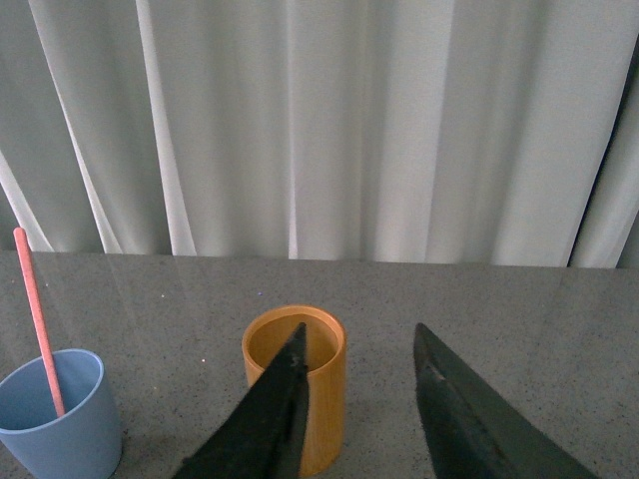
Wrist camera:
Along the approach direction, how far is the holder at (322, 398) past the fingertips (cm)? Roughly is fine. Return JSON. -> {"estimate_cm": 13}
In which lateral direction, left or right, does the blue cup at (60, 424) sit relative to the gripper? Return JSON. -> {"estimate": "left"}
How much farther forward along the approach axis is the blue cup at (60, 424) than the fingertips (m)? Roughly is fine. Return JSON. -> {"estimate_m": 0.10}
